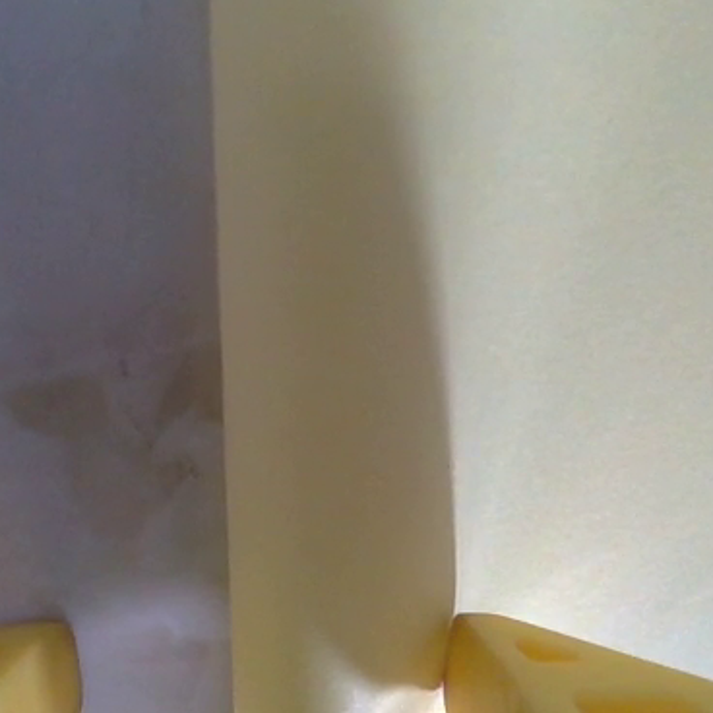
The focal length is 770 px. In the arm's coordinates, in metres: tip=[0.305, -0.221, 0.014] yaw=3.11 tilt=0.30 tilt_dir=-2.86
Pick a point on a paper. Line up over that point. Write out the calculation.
Paper: at (549, 175)
Spot straight below the gripper: (252, 638)
Error right in the picture ≈ 0.032 m
Error up in the picture ≈ 0.056 m
Picture right, in the arm's axes = (cos(yaw), sin(yaw)) = (cos(3.11), sin(3.11)) = (-1.000, 0.032)
Picture up, in the arm's axes = (-sin(yaw), cos(yaw)) = (-0.032, -1.000)
Move = error right × picture right + error up × picture up = 0.032 × (-1.000, 0.032) + 0.056 × (-0.032, -1.000) = (-0.034, -0.055) m
New position = tip + move = (0.305, -0.221) + (-0.034, -0.055) = (0.271, -0.276) m
Length of the move = √((-0.034)² + (-0.055)²) = 0.065 m
Lined up already (within 0.02 m)? 0.065 ≥ 0.02, so no
